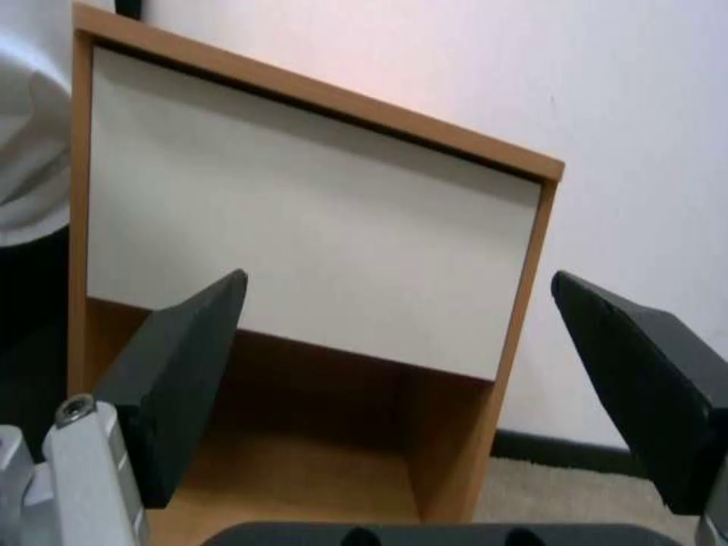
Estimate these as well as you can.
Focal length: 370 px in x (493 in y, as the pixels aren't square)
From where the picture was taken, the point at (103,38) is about 0.251 m away.
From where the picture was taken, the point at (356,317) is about 0.322 m away.
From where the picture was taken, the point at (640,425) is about 0.084 m away.
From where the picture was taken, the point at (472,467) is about 0.377 m away.
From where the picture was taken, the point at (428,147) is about 0.296 m away.
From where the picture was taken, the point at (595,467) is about 0.783 m away.
